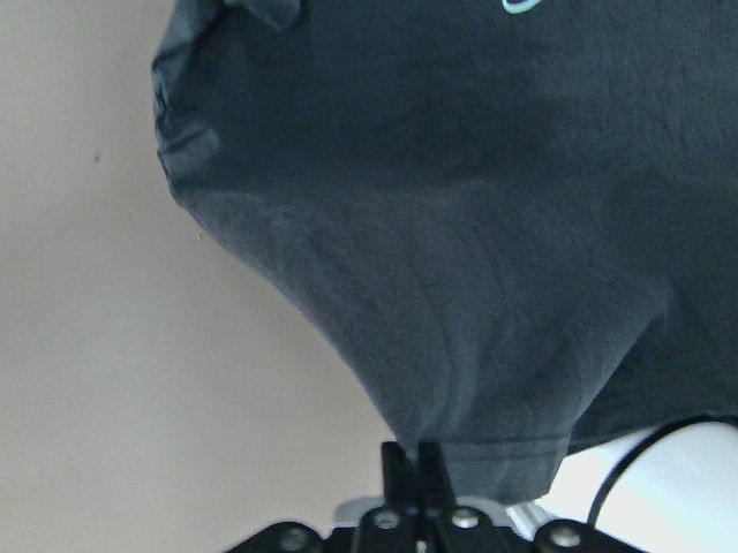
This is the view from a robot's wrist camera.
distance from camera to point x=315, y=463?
447 millimeters.
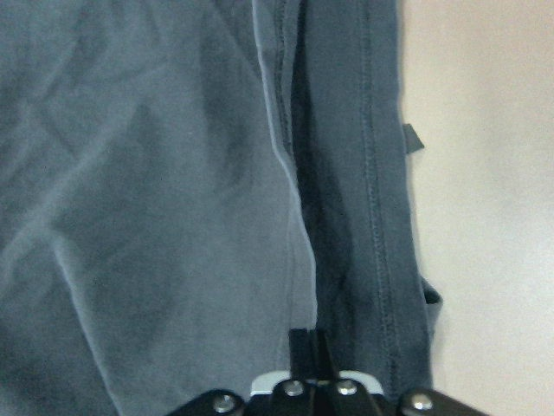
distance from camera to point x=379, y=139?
211 millimeters.
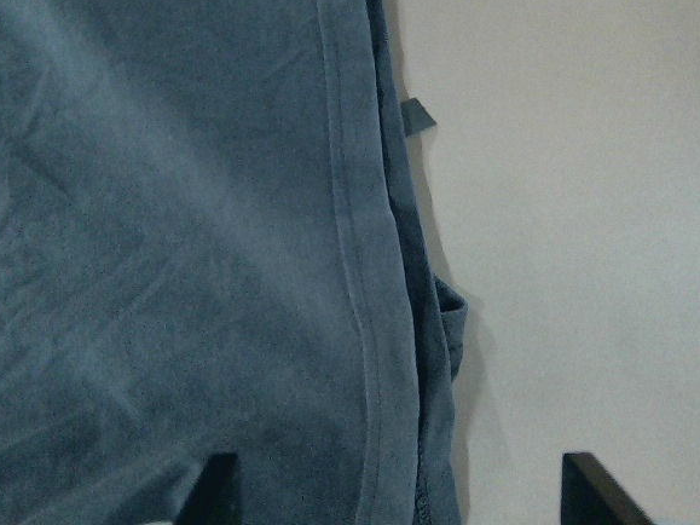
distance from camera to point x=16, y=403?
239 millimeters.
